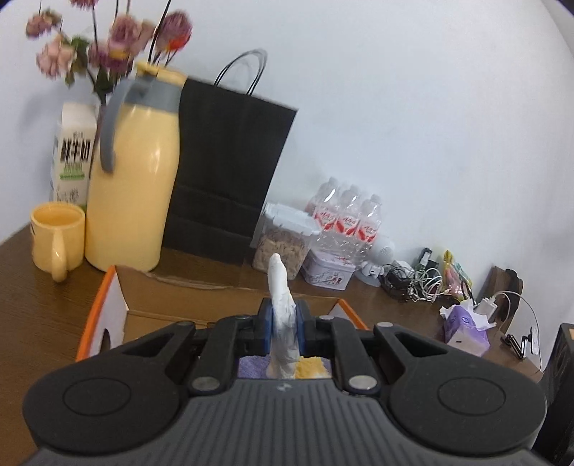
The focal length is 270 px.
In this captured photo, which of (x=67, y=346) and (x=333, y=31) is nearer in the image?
(x=67, y=346)

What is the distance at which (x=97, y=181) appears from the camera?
30.0 cm

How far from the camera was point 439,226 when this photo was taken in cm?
76.6

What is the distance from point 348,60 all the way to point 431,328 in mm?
686

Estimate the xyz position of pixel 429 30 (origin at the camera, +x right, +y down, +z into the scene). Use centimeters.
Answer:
(41.4, -60.1, 50.6)

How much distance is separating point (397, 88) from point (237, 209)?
51.0 centimetres

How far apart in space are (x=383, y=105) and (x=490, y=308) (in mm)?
682

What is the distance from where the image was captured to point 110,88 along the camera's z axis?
355 millimetres

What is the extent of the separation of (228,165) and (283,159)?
166mm

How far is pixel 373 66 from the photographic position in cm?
53.7

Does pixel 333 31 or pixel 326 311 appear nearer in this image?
pixel 326 311

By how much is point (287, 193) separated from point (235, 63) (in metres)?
0.329

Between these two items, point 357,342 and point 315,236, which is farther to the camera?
point 315,236

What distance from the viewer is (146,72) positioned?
27.0 centimetres

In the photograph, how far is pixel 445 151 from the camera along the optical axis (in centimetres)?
66.7

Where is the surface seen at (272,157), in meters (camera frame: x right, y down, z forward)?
(-0.024, -0.150, 0.473)

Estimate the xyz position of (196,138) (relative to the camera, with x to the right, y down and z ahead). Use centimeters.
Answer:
(-16.3, -18.6, 44.7)

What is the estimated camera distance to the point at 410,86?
22.52 inches

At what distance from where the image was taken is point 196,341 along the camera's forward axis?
8.9 centimetres

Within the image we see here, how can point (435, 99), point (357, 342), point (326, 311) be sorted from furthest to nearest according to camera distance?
point (435, 99)
point (326, 311)
point (357, 342)

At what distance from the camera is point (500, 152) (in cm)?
71.4

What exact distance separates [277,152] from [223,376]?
0.452 m

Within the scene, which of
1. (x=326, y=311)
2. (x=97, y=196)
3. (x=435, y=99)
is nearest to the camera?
(x=97, y=196)
